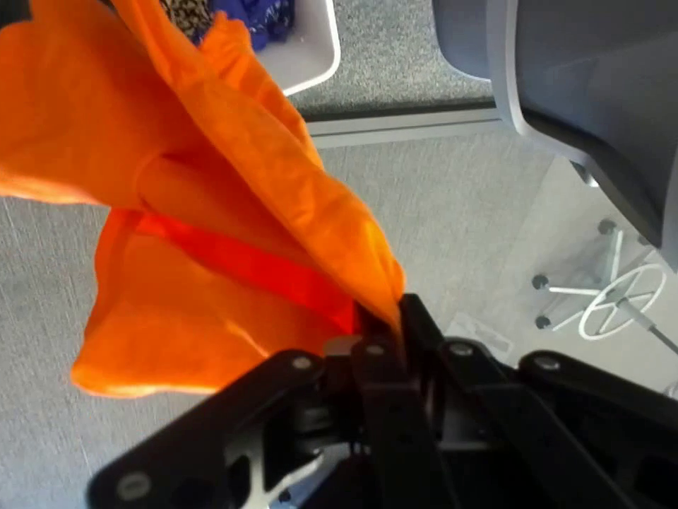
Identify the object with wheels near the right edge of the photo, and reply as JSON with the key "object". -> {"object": "wheeled stool or chair base"}
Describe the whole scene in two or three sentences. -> A black gripper holds up a bright orange cloth above a grey floor. At the top, a white bin with patterned fabric in it sits on a speckled grey surface, with a dark grey plastic object to its right. The white base of a wheeled stool or chair stands on the floor at the right.
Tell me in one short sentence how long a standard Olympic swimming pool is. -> A standard Olympic swimming pool is 50 metres long.
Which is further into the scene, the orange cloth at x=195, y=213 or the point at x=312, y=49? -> The point at x=312, y=49.
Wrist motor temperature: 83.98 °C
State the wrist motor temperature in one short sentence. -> The wrist motor temperature is 83.98 °C.
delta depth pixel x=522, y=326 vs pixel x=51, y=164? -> Roughly 2.784 m.
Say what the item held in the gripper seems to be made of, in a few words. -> Soft woven fabric
